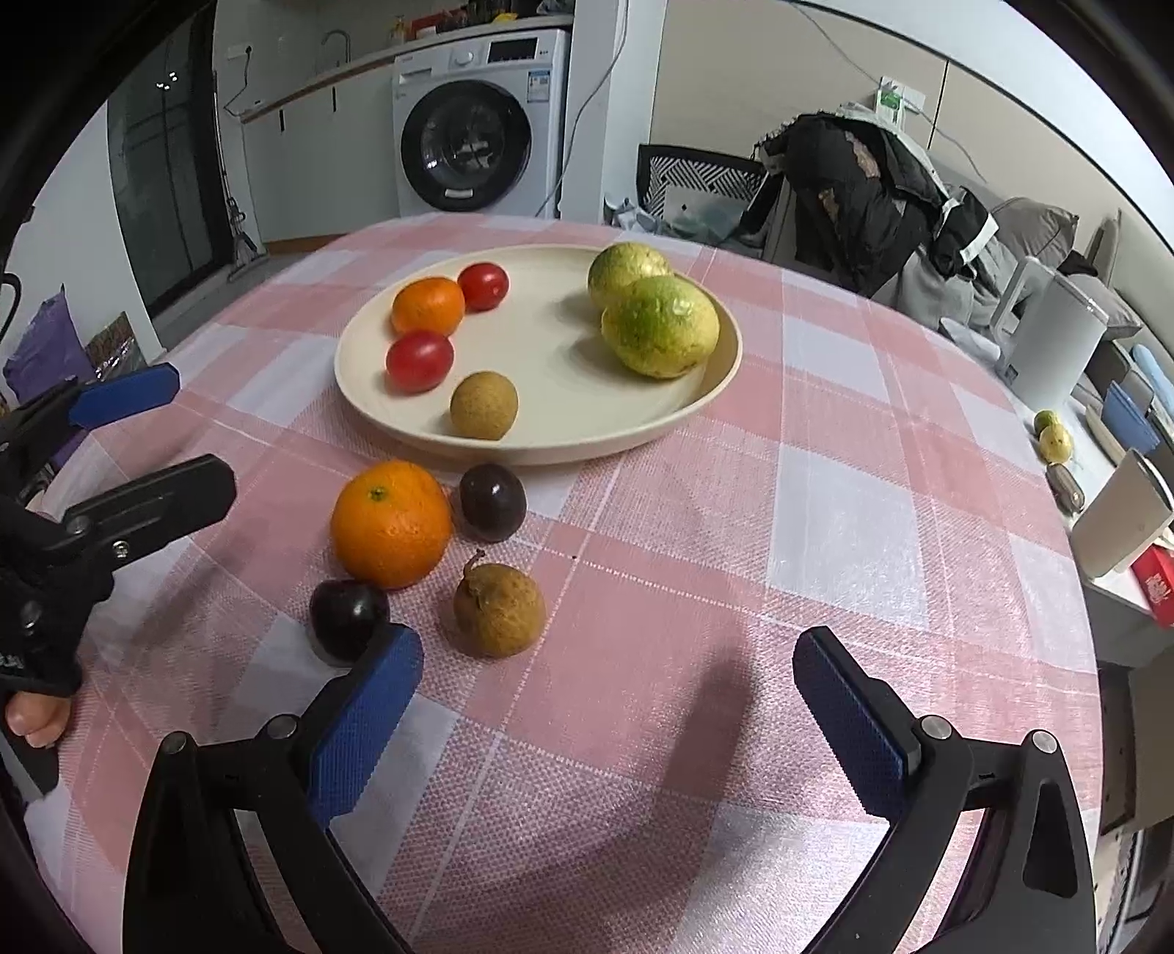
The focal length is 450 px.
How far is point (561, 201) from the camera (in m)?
1.28
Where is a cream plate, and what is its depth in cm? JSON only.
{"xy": [580, 405], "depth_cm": 20.5}
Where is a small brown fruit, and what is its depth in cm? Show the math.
Pixel: (499, 607)
Edge pixels: (456, 591), (538, 636)
Size in the image = √((538 - 456)² + (636 - 591)²) = 94 px
Real size ≈ 2.6 cm
Depth = focal length · real size / size in the image = 450 · 2.6 / 94 = 12.4 cm
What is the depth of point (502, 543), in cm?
15.7
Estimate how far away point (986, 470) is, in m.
0.21
